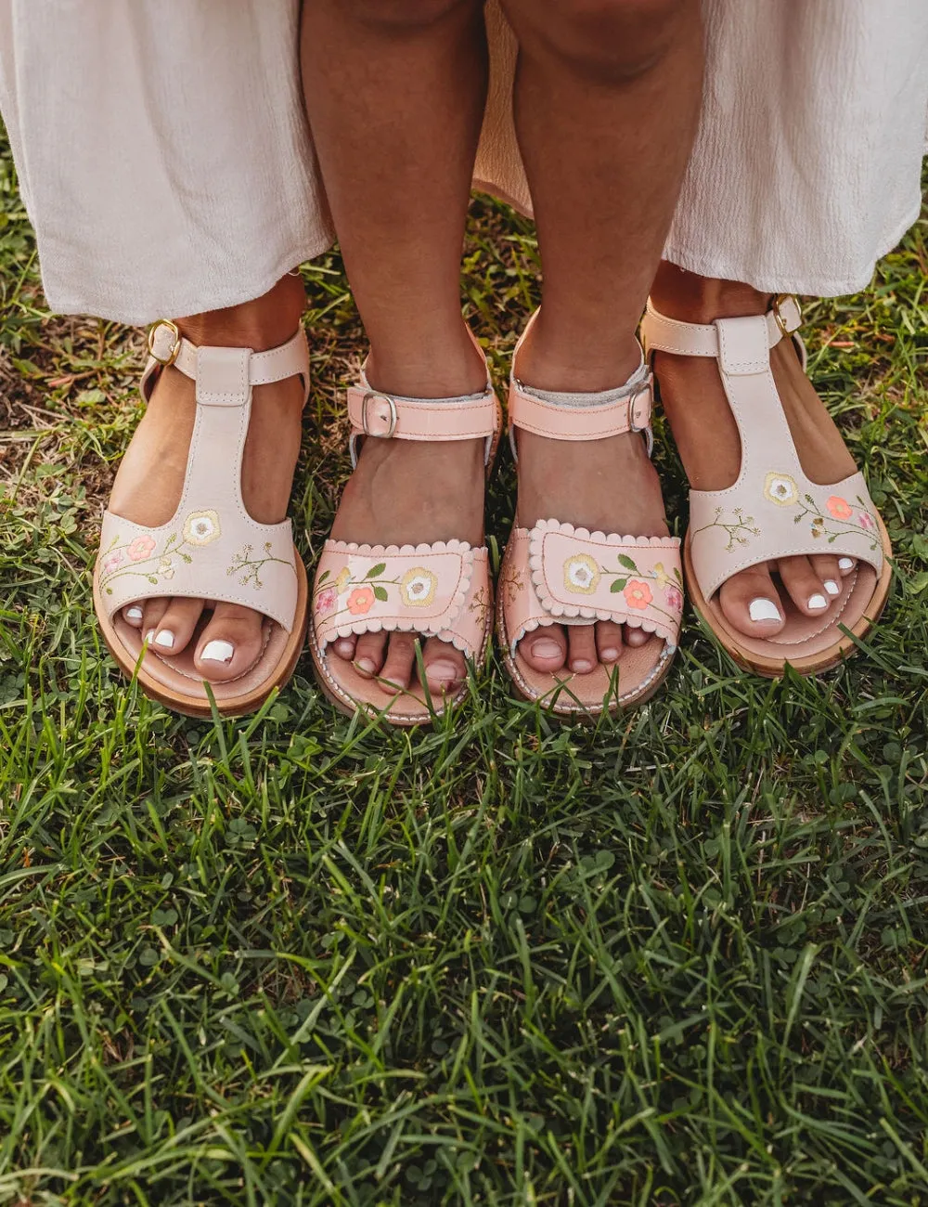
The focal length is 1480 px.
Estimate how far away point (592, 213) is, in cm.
61.7
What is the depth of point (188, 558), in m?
0.678
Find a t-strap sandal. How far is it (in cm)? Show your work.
Pixel: (209, 538)
Opposite edges: (195, 715), (224, 349)
Size in pixels = √((224 − 195)² + (715 − 349)²) = 367 px
True size ≈ 17.0 cm
Distance from the camera = focal length × true size / size in pixels = 1480 × 17.0 / 367 = 68.6 cm
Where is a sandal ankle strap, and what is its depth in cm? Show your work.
Pixel: (712, 332)
Opposite edges: (642, 339), (802, 320)
Size in pixels = √((802 − 642)² + (339 − 320)²) = 161 px
True size ≈ 7.7 cm
Distance from the camera = focal length × true size / size in pixels = 1480 × 7.7 / 161 = 70.8 cm
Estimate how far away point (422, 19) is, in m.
0.580
